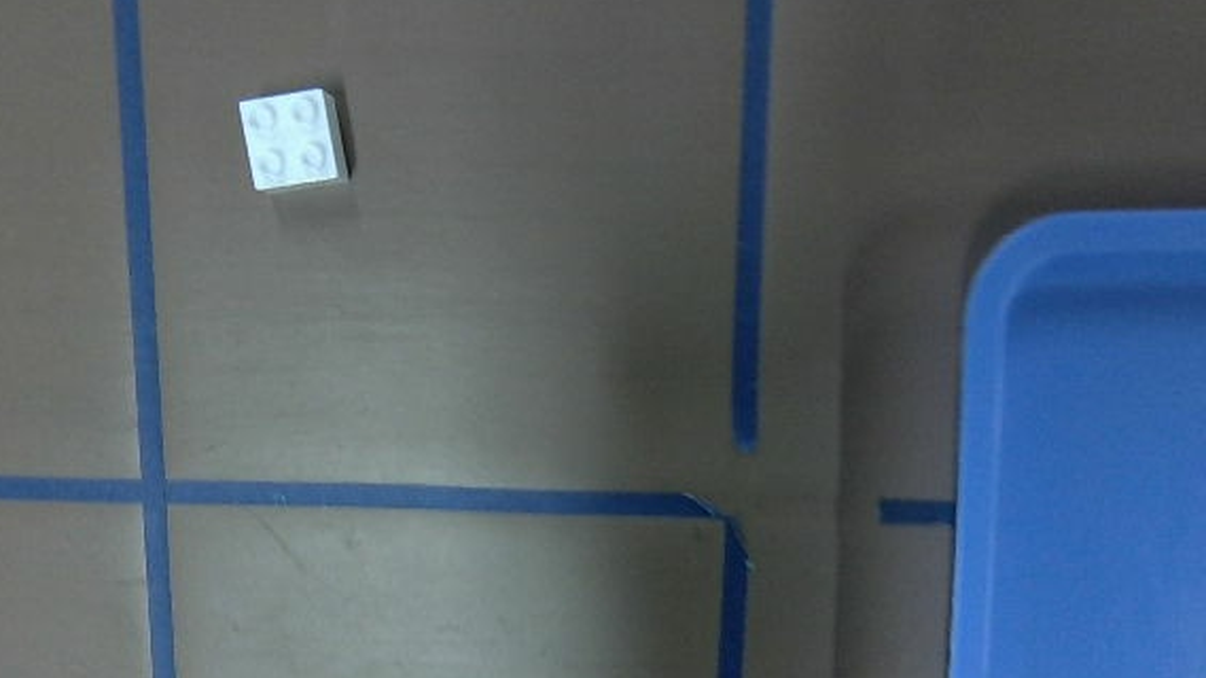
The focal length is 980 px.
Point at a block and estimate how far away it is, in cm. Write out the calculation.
Position in the image: (295, 145)
Opposite edges: (246, 148), (340, 132)
Size in pixels = √((340 − 246)² + (148 − 132)²) = 95 px
Real size ≈ 3.2 cm
Depth = focal length × real size ÷ size in pixels = 980 × 3.2 ÷ 95 = 33.0 cm
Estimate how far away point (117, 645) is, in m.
0.351
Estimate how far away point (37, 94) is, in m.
0.319
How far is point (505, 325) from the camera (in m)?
0.326
